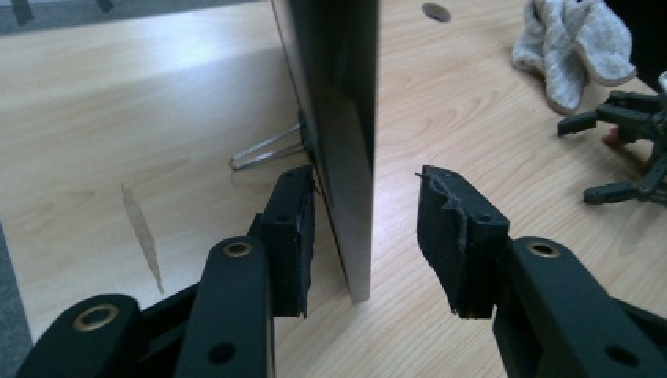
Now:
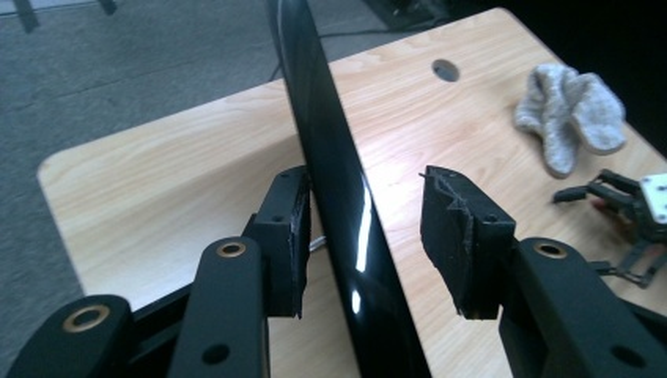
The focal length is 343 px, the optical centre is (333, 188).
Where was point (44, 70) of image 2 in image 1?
hidden
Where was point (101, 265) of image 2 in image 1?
[18, 149]
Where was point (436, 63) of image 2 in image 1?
[425, 6]
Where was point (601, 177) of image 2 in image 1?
[611, 99]
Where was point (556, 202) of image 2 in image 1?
[562, 134]
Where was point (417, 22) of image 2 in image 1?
hidden
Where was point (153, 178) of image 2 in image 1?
[99, 73]
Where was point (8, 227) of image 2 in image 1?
out of view
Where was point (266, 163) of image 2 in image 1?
[233, 70]
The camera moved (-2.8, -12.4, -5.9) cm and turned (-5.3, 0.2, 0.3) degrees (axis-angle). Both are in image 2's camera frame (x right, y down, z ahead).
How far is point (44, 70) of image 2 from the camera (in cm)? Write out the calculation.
In image 1: hidden, so can't triangulate
Depth by eye: about 108.8 cm
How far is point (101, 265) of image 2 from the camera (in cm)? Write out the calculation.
In image 1: (18, 149)
Lens distortion: small
Corrected for the turn = (18, 149) rotated by (5.3, -0.2, -0.3) degrees = (11, 118)
Shift in y = 118 - 265 = -147 px
Pixels from centre = 118 - 188 = -70 px
Depth = (focal length * move down - pixels from centre * move ahead) / shift = (343 * (-12.4) - (-70) * (-5.9)) / (-147) = (-4253.2 - 413) / (-147) = -4666.2 / (-147) = 31.7 cm
